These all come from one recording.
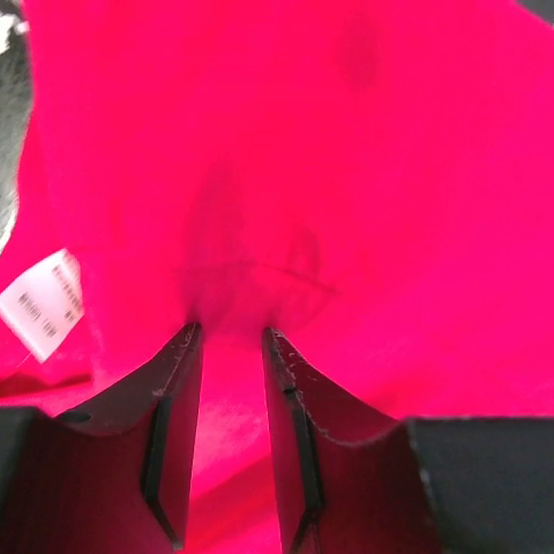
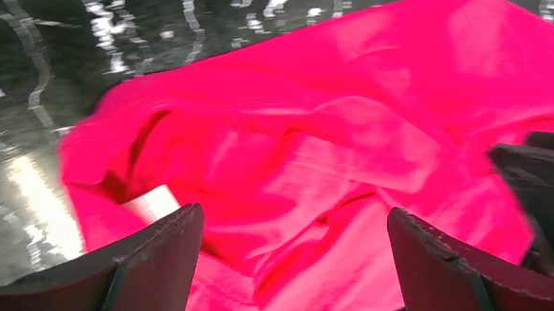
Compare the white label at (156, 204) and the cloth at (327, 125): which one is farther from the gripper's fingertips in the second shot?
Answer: the cloth
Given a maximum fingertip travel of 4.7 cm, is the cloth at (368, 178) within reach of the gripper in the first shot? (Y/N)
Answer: N
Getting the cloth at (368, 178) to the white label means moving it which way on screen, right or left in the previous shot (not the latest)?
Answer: left
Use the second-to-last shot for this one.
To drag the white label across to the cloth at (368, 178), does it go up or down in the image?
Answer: up
